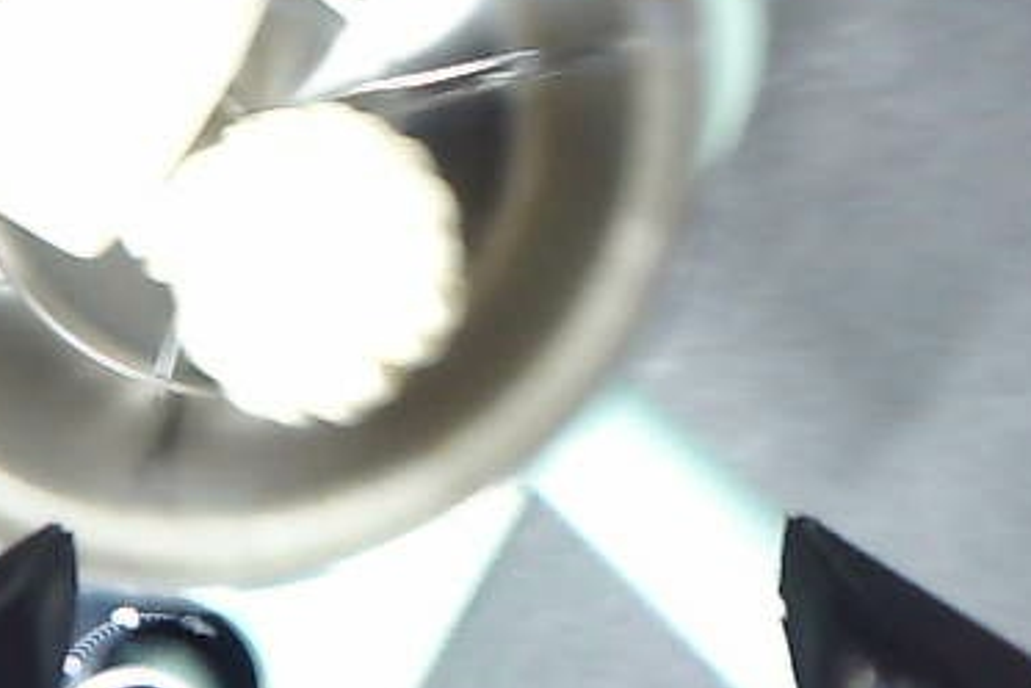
1. Would shifting the smooth loaf to the left, in the camera's view, reduce its clearance from the ridged dome?
no
2. If the robot turns its camera a little to the left, does the ridged dome move toward the middle of the view?
yes
